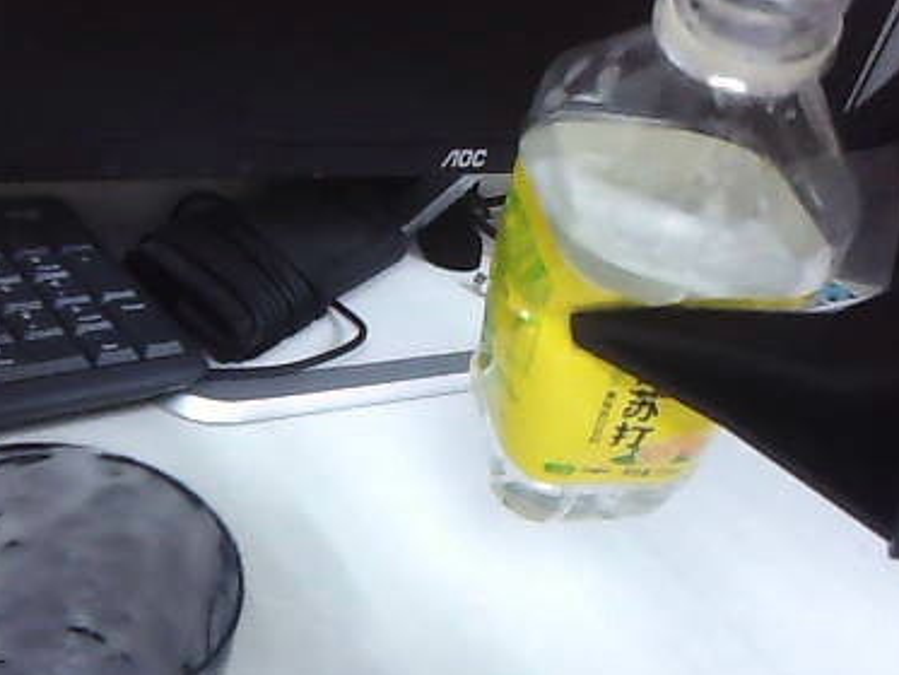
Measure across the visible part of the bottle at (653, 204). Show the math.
Real span ≈ 7.1 cm
Edges: (513, 171), (842, 249)
Span in pixels = √((842 − 513)² + (249 − 171)²) = 338 px
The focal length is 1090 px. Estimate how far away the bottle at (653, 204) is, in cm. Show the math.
Distance = focal length × real span ÷ span in pixels = 1090 × 7.1 ÷ 338 = 22.9 cm
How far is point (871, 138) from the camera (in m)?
0.247
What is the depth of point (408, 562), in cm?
38.6
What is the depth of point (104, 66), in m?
0.368
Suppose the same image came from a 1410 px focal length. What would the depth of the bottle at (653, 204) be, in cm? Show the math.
Distance = focal length × real span ÷ span in pixels = 1410 × 7.1 ÷ 338 = 29.6 cm
